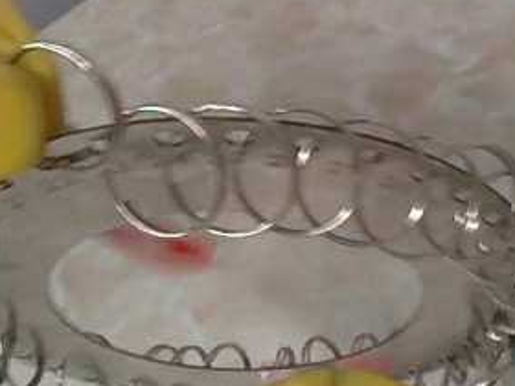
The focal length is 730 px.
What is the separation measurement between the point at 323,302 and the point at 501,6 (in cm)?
21.5

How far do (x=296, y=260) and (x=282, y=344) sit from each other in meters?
0.045

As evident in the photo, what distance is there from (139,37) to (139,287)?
247 millimetres

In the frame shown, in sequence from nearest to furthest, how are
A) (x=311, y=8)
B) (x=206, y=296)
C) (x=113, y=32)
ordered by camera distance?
(x=206, y=296), (x=311, y=8), (x=113, y=32)

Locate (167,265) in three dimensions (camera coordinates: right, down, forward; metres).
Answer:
(-0.044, 0.036, 0.380)

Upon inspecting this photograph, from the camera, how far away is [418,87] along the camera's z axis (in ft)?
1.294

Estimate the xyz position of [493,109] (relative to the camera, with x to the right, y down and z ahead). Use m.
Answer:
(0.121, -0.043, 0.360)

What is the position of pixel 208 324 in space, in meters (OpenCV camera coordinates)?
(-0.021, 0.060, 0.343)

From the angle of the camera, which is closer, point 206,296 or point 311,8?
point 206,296

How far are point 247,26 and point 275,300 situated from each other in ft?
0.784

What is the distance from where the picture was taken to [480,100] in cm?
36.8

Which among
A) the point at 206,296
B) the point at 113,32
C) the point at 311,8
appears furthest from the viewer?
the point at 113,32

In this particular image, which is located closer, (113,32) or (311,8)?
(311,8)

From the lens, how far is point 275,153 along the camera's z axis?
4.80 inches

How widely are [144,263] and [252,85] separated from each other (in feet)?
0.450

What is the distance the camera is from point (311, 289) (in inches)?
13.11

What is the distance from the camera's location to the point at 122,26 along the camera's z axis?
22.84 inches

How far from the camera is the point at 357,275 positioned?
328 mm

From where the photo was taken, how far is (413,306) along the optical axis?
305mm

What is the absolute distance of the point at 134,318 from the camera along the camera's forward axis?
364 millimetres

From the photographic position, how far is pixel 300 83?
1.439 ft

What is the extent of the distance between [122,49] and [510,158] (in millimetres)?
336
